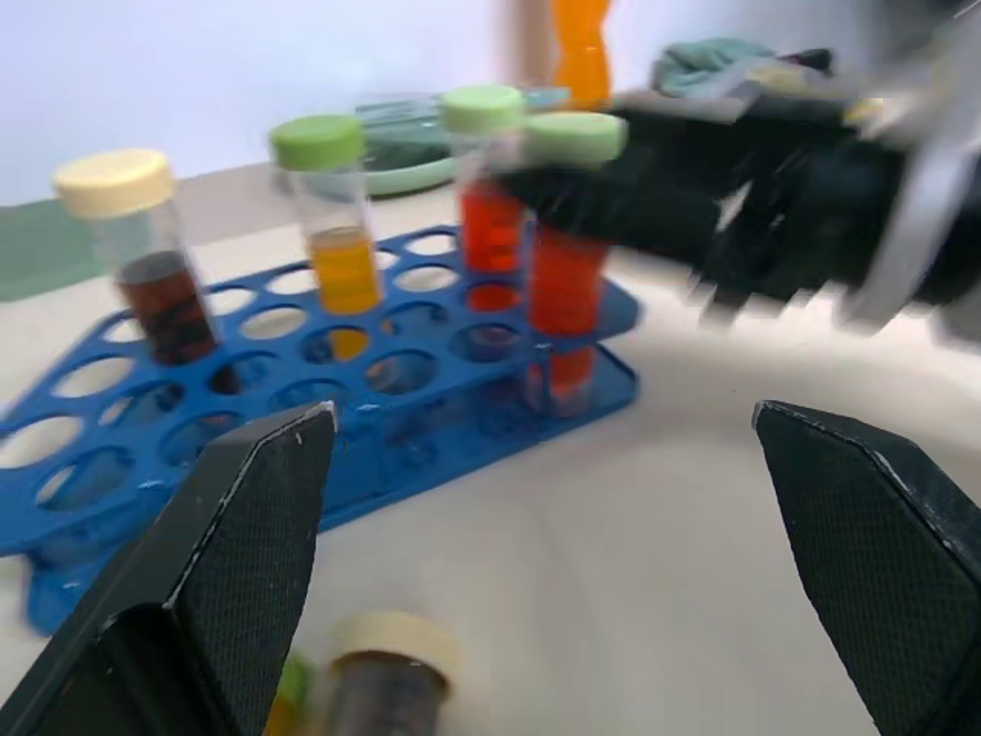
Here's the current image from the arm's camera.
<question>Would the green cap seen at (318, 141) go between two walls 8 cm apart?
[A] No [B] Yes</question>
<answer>B</answer>
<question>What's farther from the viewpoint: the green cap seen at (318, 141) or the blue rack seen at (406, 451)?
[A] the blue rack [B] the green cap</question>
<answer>A</answer>
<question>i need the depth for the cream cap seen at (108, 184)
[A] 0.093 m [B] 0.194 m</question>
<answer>B</answer>
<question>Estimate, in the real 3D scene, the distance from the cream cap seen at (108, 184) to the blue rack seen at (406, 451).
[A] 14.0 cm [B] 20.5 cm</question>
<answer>A</answer>
